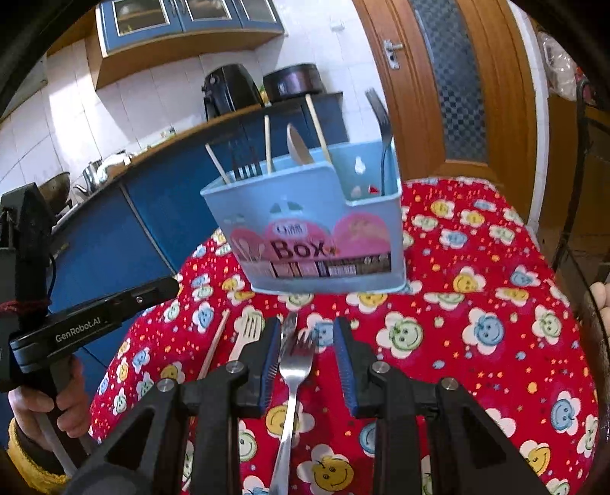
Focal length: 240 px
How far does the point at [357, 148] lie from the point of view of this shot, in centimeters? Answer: Close to 20.0 cm.
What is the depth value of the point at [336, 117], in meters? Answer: Its depth is about 1.152 m.
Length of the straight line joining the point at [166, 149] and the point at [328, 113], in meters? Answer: I get 0.916 m.
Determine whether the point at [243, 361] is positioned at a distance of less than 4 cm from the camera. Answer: No.
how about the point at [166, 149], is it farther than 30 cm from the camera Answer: Yes.
